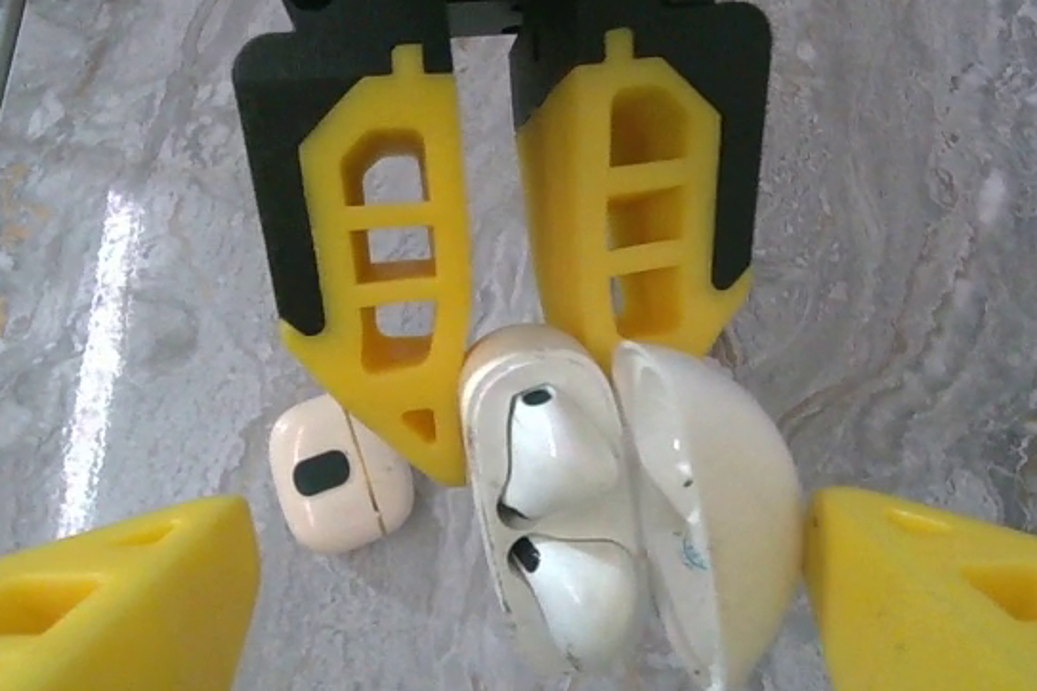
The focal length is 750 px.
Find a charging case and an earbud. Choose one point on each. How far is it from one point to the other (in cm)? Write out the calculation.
Charging case: pixel (701, 510), depth ≈ 8.3 cm
Earbud: pixel (583, 579), depth ≈ 9.3 cm
Gap in the image plane ≈ 1.7 cm
Depth gap = 9.3 - 8.3 = 1.0 cm
Total distance = sqrt(gap in the image plane^2 + depth gap^2) = sqrt(1.7^2 + 1.0^2) = 2.0 cm
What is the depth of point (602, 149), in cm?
10.1
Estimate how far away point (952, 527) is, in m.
0.077
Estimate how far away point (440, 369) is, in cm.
10.2
